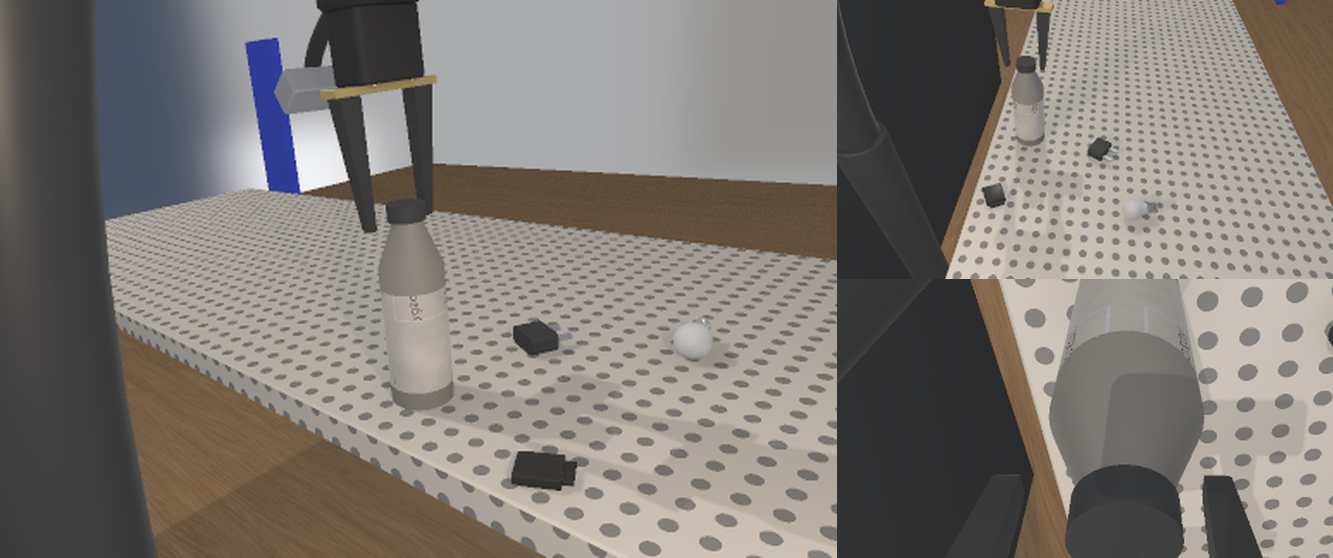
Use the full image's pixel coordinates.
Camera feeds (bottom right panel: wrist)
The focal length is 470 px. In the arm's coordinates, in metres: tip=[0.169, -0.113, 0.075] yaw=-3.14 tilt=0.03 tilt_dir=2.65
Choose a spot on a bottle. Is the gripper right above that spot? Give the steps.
Bottle: at (1126, 412)
Spot straight below the gripper: (1116, 383)
Offset right in the picture ≈ 0.004 m
Offset up in the picture ≈ 0.013 m, after correcting for the viewing angle (in raw pixels, the point is below the landing spot)
Picture right, in the arm's axes = (cos(yaw), sin(yaw)) = (cos(-3.14), sin(-3.14)) = (-1.000, -0.002)
Picture up, in the arm's axes = (-sin(yaw), cos(yaw)) = (0.002, -1.000)
Move = offset right × picture right + offset up × picture up = 0.004 × (-1.000, -0.002) + 0.013 × (0.002, -1.000) = (-0.004, -0.013) m
New position = tip + move = (0.169, -0.113) + (-0.004, -0.013) = (0.165, -0.126) m
Length of the move = √((-0.004)² + (-0.013)²) = 0.014 m
Lined up (within 0.02 m)? 0.014 < 0.02, so yes
